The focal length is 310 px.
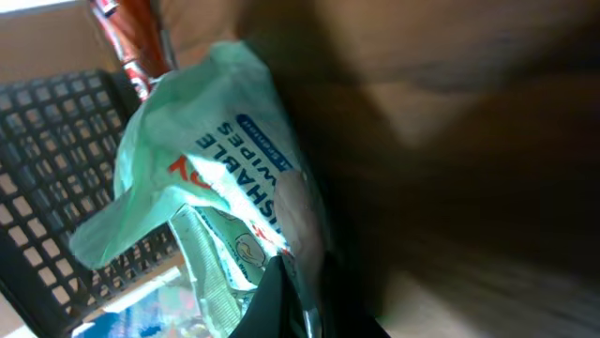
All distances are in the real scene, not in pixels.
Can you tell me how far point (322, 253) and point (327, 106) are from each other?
0.039m

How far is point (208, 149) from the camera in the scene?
0.095 meters

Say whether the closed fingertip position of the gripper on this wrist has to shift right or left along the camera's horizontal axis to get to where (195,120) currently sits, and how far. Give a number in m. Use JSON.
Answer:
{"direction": "left", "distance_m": 0.034}

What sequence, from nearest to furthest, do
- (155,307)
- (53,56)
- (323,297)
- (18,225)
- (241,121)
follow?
(323,297)
(241,121)
(18,225)
(53,56)
(155,307)

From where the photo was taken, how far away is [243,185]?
0.092m

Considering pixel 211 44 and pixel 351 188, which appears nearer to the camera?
pixel 351 188

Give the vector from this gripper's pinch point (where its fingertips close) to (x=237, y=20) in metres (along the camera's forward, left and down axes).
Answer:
(0.000, 0.018, -0.081)

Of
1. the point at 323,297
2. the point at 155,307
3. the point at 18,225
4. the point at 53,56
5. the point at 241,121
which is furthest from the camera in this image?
the point at 155,307

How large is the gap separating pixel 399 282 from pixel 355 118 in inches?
1.92

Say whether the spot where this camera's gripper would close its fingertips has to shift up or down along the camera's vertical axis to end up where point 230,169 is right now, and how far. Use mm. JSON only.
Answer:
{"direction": "up", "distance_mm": 34}

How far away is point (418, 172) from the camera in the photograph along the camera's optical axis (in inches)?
2.45

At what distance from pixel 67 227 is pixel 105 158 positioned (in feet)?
0.392

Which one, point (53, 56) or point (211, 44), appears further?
point (53, 56)

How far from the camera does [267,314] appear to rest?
0.198 ft

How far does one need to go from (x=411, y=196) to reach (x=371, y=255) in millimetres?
32

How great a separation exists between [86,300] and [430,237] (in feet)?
1.938

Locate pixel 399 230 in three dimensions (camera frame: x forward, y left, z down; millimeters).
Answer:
(76, -26, 16)

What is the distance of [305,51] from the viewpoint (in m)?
0.074

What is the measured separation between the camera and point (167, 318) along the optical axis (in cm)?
110.8

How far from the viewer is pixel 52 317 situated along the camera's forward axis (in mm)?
465

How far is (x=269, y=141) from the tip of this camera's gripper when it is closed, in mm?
44

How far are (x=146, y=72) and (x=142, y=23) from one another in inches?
1.11

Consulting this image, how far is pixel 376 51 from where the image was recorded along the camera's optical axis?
5.6 cm

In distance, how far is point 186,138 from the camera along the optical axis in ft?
0.327

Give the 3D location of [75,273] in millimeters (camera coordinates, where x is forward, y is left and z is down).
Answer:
(474, 350, 167)

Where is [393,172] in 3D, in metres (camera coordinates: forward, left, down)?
(0.068, -0.022, 0.001)
